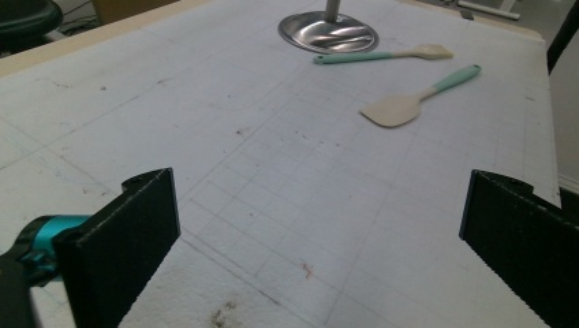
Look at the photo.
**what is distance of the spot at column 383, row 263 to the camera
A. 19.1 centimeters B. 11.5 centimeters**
A.

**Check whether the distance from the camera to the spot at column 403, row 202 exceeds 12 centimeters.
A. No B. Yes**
B.

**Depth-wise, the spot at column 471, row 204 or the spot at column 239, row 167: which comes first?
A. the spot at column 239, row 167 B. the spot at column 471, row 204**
B.

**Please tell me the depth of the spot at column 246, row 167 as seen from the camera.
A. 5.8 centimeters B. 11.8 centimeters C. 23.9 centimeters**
C.

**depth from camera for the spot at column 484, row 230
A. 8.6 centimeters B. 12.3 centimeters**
A.

